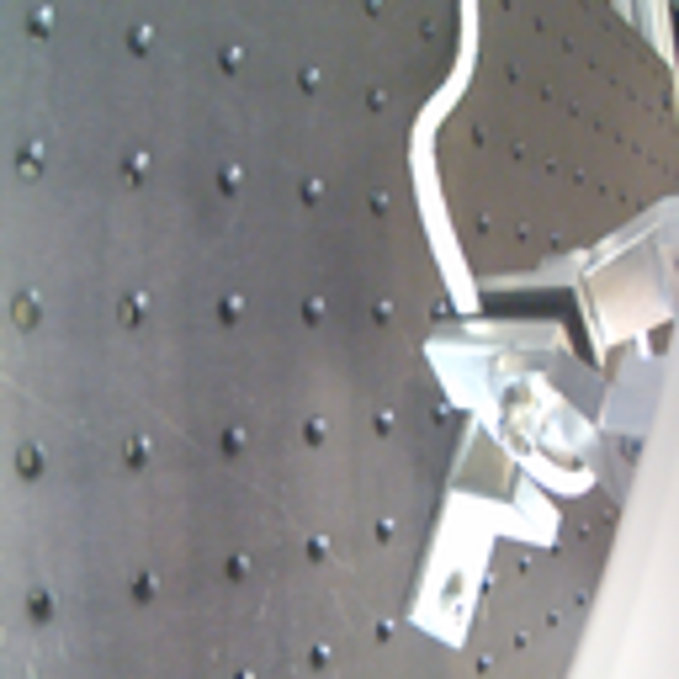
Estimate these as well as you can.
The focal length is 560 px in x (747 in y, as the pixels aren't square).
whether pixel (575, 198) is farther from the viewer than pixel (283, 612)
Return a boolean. True
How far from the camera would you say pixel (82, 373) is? About 11.7 centimetres
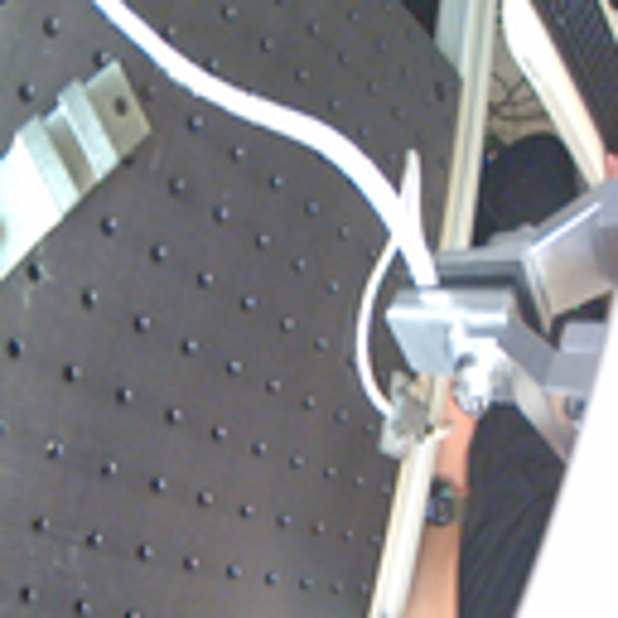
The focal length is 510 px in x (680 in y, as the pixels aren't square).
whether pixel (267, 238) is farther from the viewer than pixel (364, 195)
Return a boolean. False
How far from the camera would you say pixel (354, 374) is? About 29.7 centimetres
